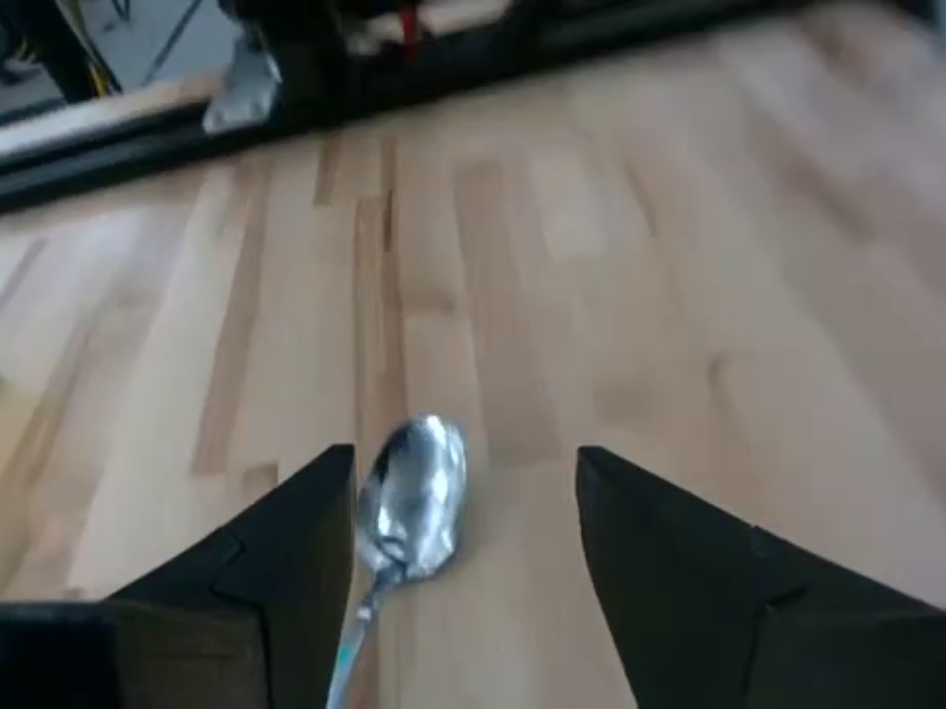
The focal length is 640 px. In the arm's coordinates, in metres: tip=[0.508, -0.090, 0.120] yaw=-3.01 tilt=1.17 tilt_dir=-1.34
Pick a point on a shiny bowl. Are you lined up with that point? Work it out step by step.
Shiny bowl: pixel (418, 499)
Where the gripper would land, going straight down: (531, 700)
Offset right in the image: about -0.030 m
Offset up in the image: about 0.063 m
Image right, in the arm's axes = (cos(yaw), sin(yaw)) = (cos(-3.01), sin(-3.01)) = (-0.991, -0.131)
Image up, in the arm's axes = (-sin(yaw), cos(yaw)) = (0.131, -0.991)
Move = offset right * image right + offset up * image up = -0.030 * (-0.991, -0.131) + 0.063 * (0.131, -0.991) = (0.038, -0.059) m
New position = tip + move = (0.508, -0.090) + (0.038, -0.059) = (0.546, -0.149) m
Length of the move = sqrt(0.038^2 + (-0.059)^2) = 0.070 m
Lined up (within 0.02 m)? 0.070 >= 0.02, so no
